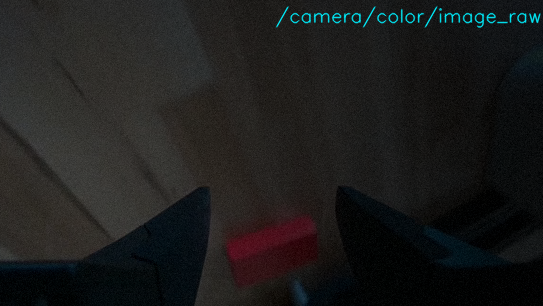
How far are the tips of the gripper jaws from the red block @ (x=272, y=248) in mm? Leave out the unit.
98
